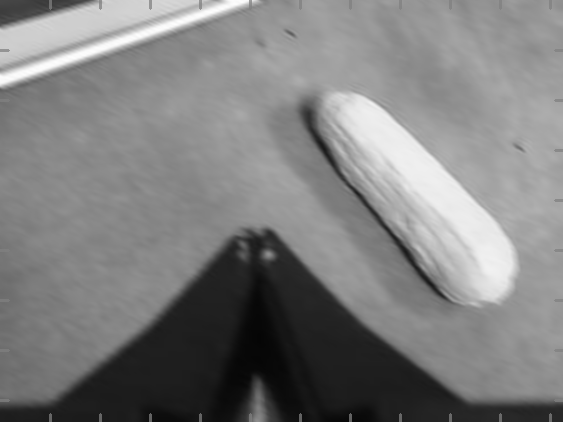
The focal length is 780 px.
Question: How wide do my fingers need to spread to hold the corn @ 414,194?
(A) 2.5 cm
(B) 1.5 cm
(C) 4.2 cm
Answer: C

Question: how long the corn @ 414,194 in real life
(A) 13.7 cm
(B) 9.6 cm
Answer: A

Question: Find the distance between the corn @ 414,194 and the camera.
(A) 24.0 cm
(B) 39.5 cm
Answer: B

